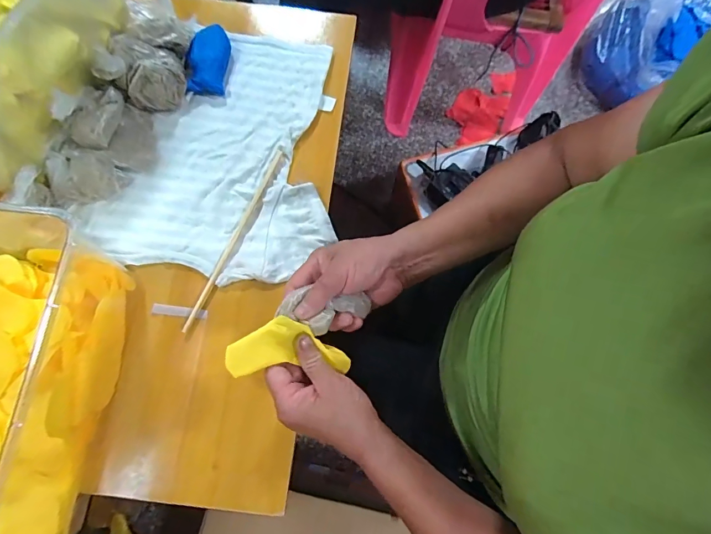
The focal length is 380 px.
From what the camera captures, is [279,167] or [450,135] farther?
[450,135]

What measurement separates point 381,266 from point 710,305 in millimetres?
218

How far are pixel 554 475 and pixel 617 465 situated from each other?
0.117ft

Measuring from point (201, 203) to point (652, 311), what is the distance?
41.8 centimetres

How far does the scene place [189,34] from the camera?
1.547 feet

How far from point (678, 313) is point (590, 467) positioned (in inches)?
3.52

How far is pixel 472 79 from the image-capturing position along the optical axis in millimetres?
1067

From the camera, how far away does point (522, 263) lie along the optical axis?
0.891 ft

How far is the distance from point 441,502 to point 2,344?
0.42 m

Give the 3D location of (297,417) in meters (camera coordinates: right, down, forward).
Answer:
(-0.048, 0.124, 0.309)

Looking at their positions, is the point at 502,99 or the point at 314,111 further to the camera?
the point at 502,99

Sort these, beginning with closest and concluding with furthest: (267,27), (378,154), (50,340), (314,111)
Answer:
1. (50,340)
2. (314,111)
3. (267,27)
4. (378,154)

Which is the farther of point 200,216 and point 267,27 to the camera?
point 267,27

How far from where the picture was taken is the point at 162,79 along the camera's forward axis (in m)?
0.43

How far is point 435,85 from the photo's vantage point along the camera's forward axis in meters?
1.07

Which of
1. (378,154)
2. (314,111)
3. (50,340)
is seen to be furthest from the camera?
(378,154)

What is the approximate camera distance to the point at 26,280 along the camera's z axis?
380 mm

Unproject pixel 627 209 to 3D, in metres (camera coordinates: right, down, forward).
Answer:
(0.157, -0.033, 0.217)

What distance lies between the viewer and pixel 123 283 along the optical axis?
37.4 cm

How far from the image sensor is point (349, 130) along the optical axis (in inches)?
40.57

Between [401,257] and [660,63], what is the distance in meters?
1.09

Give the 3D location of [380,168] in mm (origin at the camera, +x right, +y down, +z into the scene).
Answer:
(68, -263, 1002)

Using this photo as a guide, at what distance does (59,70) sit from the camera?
382 mm
